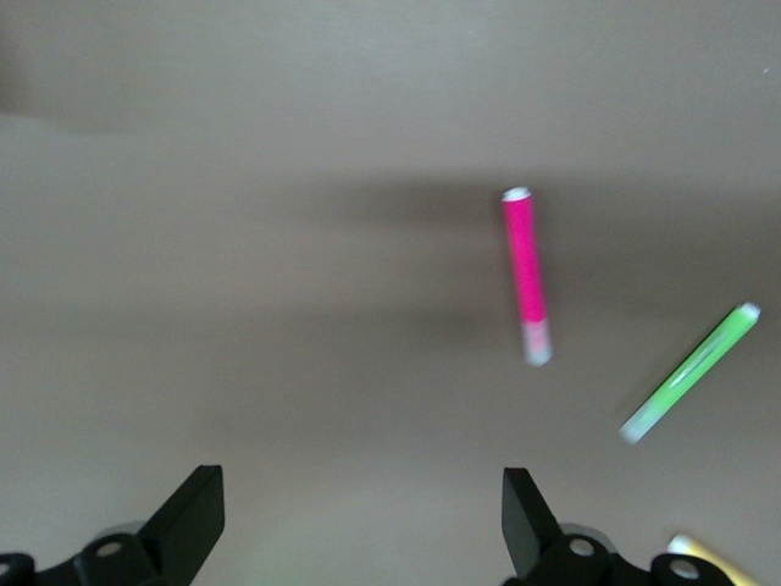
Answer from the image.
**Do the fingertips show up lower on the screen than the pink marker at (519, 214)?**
Yes

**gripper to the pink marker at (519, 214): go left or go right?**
Right

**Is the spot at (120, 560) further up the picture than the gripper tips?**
No

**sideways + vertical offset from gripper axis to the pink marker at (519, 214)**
Right 9.3 cm and up 10.5 cm

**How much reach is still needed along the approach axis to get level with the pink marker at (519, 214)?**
16.1 cm

